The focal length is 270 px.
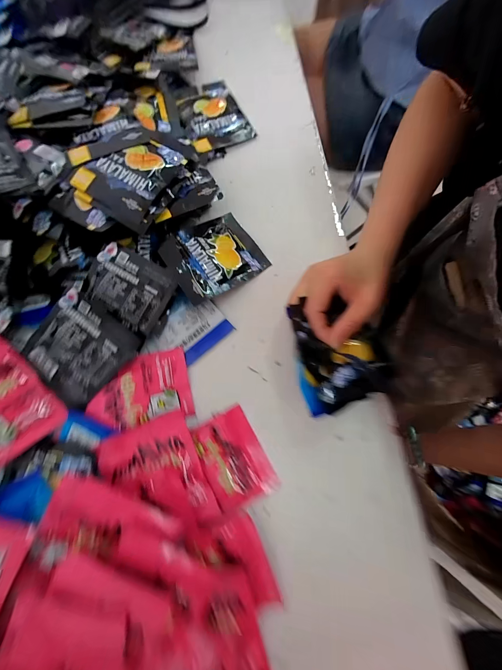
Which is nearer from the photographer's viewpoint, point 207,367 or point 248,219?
point 207,367

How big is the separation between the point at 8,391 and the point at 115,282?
5.89 inches

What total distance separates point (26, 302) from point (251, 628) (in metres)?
0.386

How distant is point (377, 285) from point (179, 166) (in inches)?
9.52

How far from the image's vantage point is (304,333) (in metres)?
0.254

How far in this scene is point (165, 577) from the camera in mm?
215

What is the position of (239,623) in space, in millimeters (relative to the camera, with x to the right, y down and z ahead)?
(-10, 247, 232)

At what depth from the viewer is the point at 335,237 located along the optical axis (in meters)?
0.329

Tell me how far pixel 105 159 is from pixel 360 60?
0.659 metres

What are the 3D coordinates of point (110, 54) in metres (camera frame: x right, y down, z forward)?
(-0.188, -0.376, 0.363)

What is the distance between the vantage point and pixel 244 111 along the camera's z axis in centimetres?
36.8

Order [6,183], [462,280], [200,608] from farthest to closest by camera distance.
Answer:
1. [462,280]
2. [6,183]
3. [200,608]

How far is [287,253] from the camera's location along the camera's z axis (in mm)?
326

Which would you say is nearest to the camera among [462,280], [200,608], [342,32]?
[200,608]

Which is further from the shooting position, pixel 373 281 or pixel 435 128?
pixel 435 128

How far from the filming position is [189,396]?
0.287m

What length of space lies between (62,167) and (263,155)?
235 mm

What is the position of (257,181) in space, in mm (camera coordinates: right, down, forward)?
(8, -197, 349)

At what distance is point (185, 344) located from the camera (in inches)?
11.75

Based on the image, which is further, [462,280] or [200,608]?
[462,280]

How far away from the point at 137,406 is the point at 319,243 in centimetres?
27.6

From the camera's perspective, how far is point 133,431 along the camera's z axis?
0.876ft

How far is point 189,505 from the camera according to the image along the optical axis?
0.811ft
